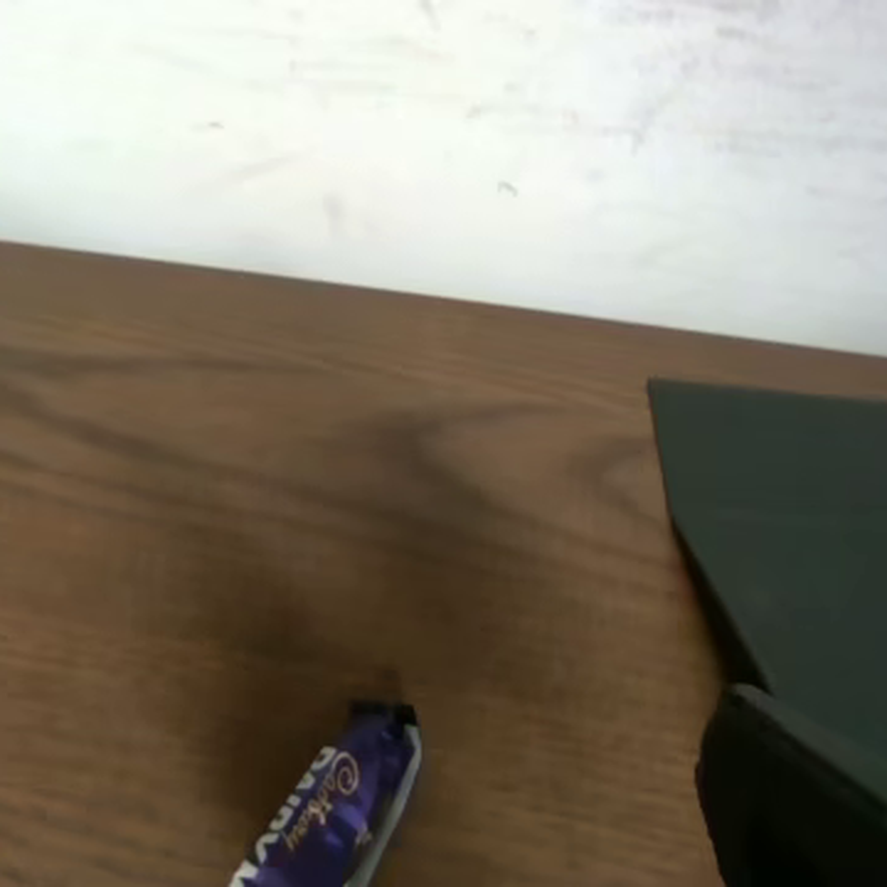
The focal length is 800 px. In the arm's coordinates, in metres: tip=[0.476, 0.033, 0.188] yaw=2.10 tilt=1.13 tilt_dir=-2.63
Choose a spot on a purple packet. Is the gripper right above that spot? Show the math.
Purple packet: at (326, 838)
Going straight down, the gripper lands: below the picture
Error right in the picture ≈ 0.007 m
Error up in the picture ≈ 0.025 m
Picture right, in the arm's axes = (cos(yaw), sin(yaw)) = (cos(2.10), sin(2.10)) = (-0.505, 0.863)
Picture up, in the arm's axes = (-sin(yaw), cos(yaw)) = (-0.863, -0.505)
Move = error right × picture right + error up × picture up = 0.007 × (-0.505, 0.863) + 0.025 × (-0.863, -0.505) = (-0.025, -0.007) m
Target = tip + move = (0.476, 0.033) + (-0.025, -0.007) = (0.451, 0.026) m
Length of the move = √((-0.025)² + (-0.007)²) = 0.026 m
Lined up (within 0.02 m)? 0.026 ≥ 0.02, so no
